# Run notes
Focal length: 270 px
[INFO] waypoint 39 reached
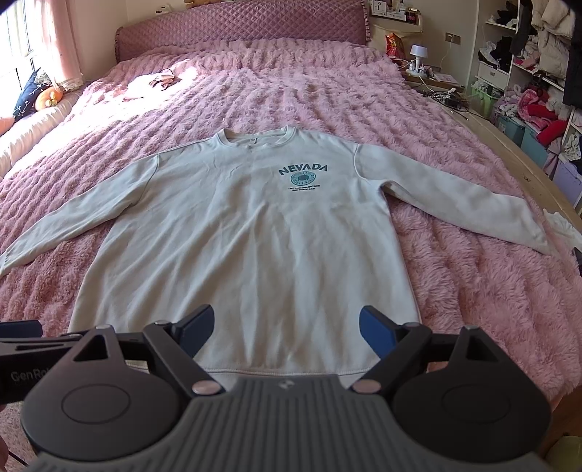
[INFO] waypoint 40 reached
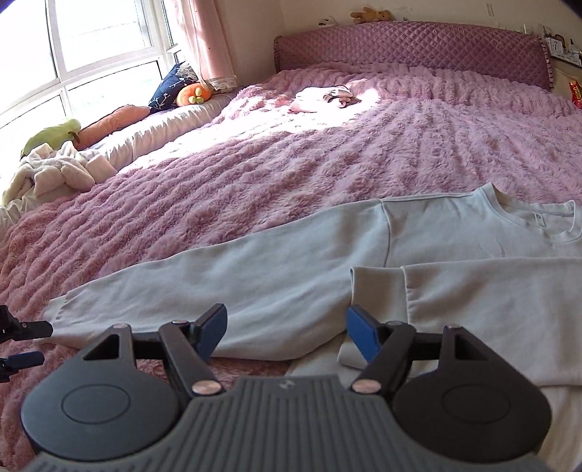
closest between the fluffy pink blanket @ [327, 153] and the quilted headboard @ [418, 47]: fluffy pink blanket
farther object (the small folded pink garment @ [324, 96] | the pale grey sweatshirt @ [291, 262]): small folded pink garment
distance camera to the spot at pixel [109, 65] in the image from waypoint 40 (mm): 1343
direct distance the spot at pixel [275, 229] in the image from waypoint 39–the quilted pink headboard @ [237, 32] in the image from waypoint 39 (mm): 1875
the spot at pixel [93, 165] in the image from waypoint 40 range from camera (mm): 787
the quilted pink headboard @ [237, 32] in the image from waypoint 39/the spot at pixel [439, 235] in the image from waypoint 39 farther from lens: quilted pink headboard @ [237, 32] in the image from waypoint 39
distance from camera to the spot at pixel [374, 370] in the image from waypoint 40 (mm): 64
